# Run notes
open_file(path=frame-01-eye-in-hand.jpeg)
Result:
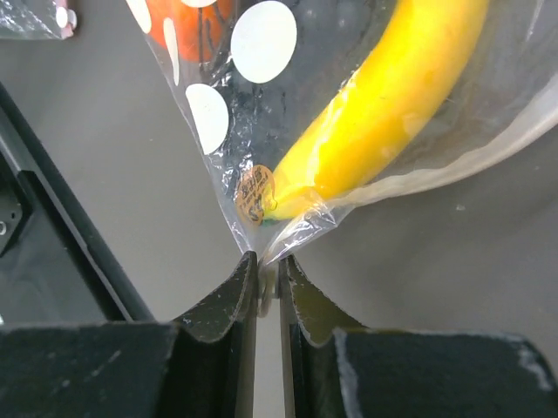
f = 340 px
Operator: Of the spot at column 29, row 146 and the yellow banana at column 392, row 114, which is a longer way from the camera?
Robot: Farther: the spot at column 29, row 146
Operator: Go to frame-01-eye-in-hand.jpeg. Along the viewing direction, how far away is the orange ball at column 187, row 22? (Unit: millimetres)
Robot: Its depth is about 187 millimeters.
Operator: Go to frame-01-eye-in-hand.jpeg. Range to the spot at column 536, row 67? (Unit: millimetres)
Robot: Around 139 millimeters.
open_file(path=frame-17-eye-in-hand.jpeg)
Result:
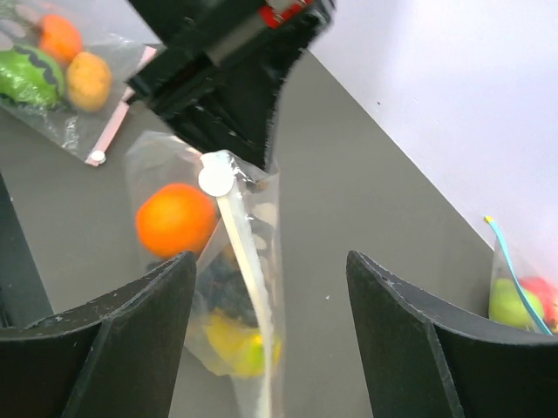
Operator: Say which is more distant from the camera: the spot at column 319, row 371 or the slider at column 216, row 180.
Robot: The spot at column 319, row 371 is more distant.
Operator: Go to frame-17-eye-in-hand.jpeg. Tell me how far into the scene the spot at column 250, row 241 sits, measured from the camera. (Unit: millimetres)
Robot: Depth: 187 millimeters.
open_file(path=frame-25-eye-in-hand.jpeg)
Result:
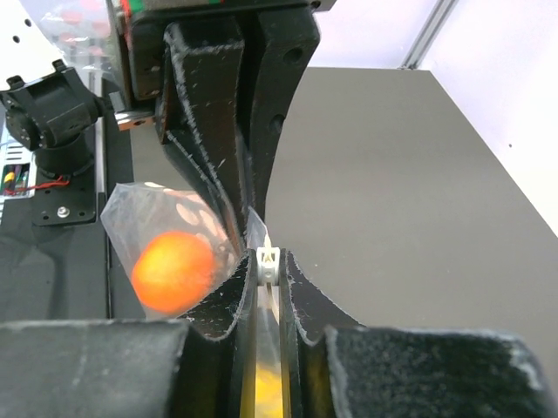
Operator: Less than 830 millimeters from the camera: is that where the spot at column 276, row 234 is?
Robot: yep
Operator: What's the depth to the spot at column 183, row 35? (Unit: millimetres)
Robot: Somewhere near 100 millimeters.
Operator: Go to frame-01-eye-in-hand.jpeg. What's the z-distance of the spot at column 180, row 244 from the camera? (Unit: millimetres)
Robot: The camera is 240 millimeters from the spot at column 180, row 244.
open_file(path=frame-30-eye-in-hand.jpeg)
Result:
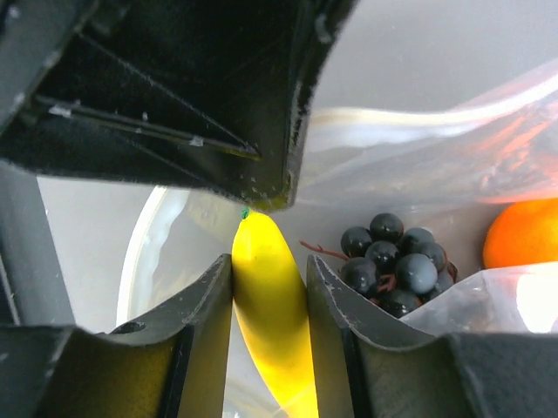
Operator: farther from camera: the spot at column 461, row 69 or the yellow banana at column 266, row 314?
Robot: I think the spot at column 461, row 69.
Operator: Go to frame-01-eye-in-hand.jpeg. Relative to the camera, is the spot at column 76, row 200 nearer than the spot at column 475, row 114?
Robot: nope
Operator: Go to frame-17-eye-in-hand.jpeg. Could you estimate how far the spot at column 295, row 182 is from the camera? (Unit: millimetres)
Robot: I'd estimate 588 millimeters.
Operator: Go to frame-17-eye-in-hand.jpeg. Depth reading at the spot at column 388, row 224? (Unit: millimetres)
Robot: 609 millimeters from the camera.
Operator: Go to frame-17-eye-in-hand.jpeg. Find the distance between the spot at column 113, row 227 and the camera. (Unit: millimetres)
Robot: Estimated at 428 millimeters.
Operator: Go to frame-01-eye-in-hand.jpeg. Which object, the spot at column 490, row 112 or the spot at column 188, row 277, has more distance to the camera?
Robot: It's the spot at column 188, row 277.
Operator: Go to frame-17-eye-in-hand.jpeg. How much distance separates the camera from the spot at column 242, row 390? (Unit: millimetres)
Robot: The camera is 372 millimeters from the spot at column 242, row 390.
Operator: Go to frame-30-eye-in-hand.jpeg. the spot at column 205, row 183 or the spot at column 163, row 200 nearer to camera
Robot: Pretty sure it's the spot at column 205, row 183.
